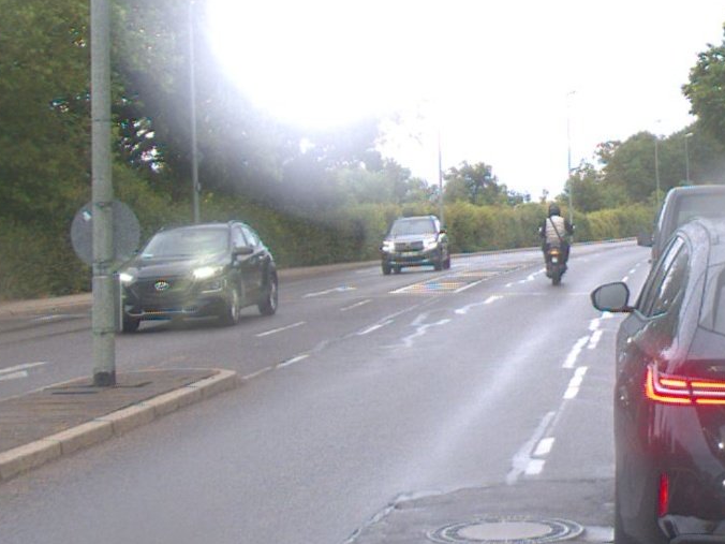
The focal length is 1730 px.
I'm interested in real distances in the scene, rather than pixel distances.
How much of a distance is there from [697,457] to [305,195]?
70438 millimetres

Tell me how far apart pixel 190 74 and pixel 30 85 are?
7.52 metres

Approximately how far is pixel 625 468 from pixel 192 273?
70.8ft

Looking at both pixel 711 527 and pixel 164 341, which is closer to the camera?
pixel 711 527

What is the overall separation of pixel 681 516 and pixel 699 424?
35 centimetres

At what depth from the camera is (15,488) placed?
34.5ft

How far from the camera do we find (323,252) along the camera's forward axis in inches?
2657

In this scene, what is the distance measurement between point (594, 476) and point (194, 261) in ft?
70.4

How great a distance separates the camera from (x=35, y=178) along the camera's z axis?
4207 cm

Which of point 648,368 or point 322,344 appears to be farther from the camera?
point 322,344

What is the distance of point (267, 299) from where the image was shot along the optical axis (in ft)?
96.5

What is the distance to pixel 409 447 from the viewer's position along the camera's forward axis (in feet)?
38.1

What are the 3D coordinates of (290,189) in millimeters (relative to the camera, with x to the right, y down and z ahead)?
(-2798, -3088, 68843)

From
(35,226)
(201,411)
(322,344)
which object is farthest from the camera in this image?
(35,226)

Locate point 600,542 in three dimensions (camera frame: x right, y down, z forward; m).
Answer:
(0.82, 0.90, 6.02)

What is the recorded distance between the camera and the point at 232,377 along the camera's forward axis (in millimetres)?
16309

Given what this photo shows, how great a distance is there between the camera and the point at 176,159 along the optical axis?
196 ft

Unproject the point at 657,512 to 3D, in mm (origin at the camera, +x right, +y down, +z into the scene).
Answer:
(1036, 809, 6073)

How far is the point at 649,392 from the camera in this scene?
6.04 metres

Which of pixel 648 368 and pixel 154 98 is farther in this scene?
pixel 154 98

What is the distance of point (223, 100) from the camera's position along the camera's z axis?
54.6 meters

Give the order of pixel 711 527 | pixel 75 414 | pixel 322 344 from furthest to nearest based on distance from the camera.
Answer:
pixel 322 344
pixel 75 414
pixel 711 527

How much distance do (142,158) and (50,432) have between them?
4524 centimetres
